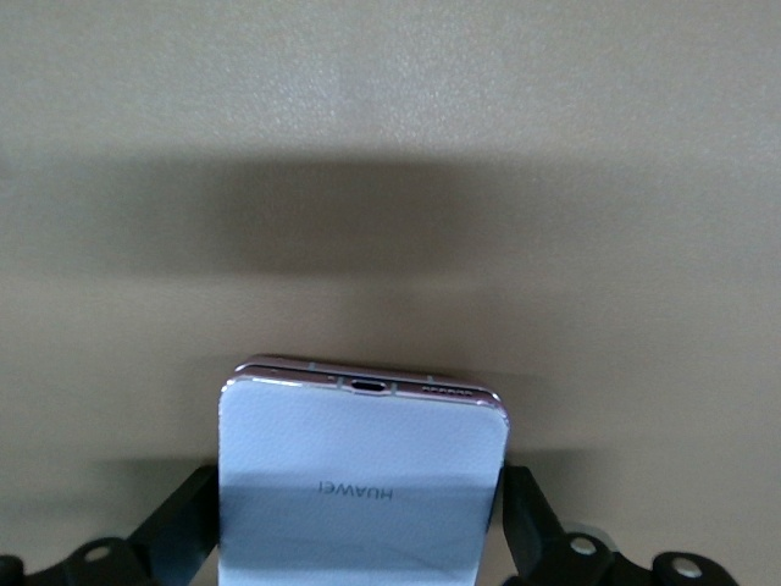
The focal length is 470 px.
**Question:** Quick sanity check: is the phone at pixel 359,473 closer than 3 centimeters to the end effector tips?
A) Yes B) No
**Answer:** B

